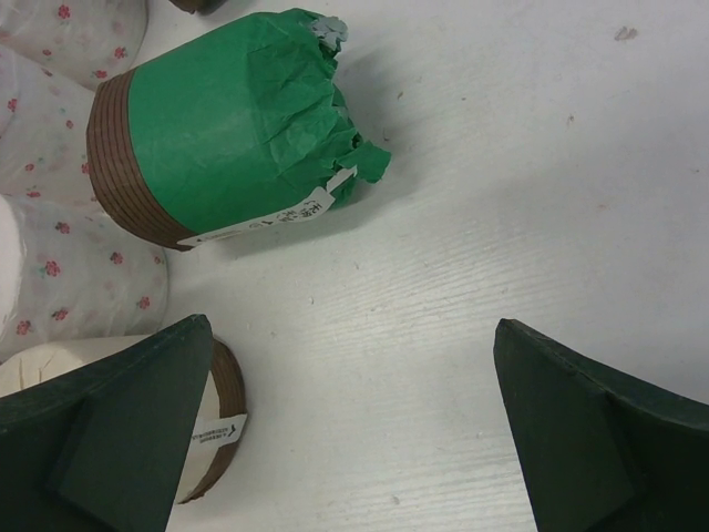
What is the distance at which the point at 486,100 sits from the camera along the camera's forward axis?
0.942 ft

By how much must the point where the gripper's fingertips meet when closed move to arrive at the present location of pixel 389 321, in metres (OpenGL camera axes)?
(0.023, -0.016, -0.147)

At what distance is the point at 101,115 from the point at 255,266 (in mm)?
133

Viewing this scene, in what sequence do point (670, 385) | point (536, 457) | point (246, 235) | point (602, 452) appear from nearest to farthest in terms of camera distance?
point (602, 452) < point (536, 457) < point (670, 385) < point (246, 235)

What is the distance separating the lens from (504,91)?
28.3 centimetres

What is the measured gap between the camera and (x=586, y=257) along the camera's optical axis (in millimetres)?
254

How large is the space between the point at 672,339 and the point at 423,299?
0.130m

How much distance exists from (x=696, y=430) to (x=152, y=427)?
0.330 feet

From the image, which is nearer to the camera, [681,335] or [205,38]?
[681,335]

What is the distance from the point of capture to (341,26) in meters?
0.274

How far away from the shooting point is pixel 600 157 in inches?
10.11

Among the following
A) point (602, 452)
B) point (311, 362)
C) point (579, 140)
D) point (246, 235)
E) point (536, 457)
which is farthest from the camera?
point (246, 235)

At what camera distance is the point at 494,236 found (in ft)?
0.905

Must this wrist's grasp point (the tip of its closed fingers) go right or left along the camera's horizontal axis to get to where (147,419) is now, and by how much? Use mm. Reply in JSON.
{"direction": "left", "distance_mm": 43}

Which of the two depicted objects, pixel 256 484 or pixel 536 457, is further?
pixel 256 484

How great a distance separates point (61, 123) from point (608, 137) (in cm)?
37.1

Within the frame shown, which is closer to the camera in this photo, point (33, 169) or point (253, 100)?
point (253, 100)

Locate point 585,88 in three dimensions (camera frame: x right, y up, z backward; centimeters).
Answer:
(12.9, 9.9, -26.4)

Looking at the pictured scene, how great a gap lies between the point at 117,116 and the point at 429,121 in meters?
0.182

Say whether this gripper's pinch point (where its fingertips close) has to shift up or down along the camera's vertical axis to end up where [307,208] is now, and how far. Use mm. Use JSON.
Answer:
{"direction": "up", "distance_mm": 51}

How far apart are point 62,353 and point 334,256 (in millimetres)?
163

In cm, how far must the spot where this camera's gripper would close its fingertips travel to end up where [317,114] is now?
13.5

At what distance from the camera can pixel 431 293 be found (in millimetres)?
287

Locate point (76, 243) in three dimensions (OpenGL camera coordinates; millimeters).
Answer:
(-177, 15, -308)

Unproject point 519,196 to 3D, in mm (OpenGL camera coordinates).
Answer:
(94, 40, -273)

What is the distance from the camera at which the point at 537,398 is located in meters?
0.112

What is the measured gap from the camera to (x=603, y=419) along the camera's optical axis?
8.2 cm
